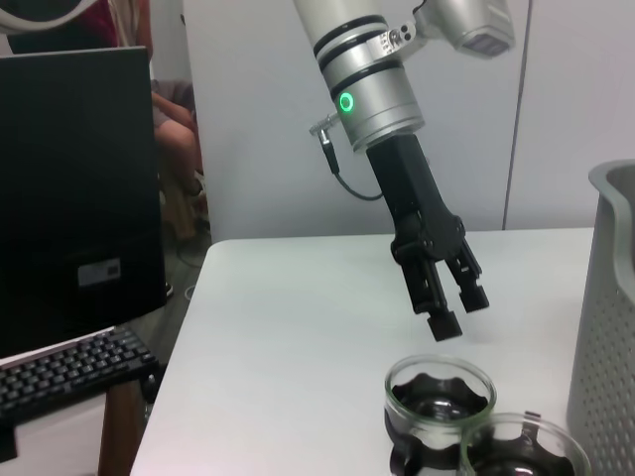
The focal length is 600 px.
**Question:** Does the spot at x=33, y=132 sit beyond the 240 mm mark from the camera?
1) Yes
2) No
**Answer:** 1)

**Question:** How far is the spot at x=141, y=393 from me, looking through this camera?
1) 1535 mm
2) 2858 mm
3) 443 mm
4) 824 mm
**Answer:** 4)

**Question:** What is the distance between the camera and the spot at x=559, y=19?
1) 677 mm
2) 1156 mm
**Answer:** 1)

